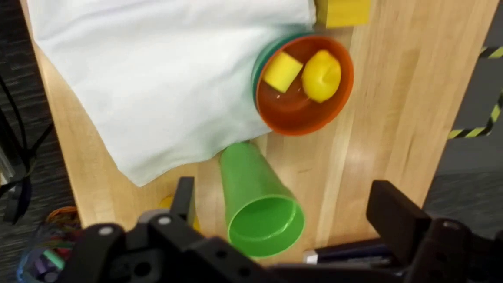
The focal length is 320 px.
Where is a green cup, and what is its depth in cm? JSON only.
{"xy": [255, 183], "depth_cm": 37.3}
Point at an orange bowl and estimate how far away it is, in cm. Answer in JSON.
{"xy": [299, 118], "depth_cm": 43.3}
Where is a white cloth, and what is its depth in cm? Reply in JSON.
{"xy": [163, 87], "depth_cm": 40.6}
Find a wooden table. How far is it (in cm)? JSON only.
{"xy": [403, 108], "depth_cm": 48.6}
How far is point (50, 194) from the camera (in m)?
1.36
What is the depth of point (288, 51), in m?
0.39
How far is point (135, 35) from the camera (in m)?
0.37
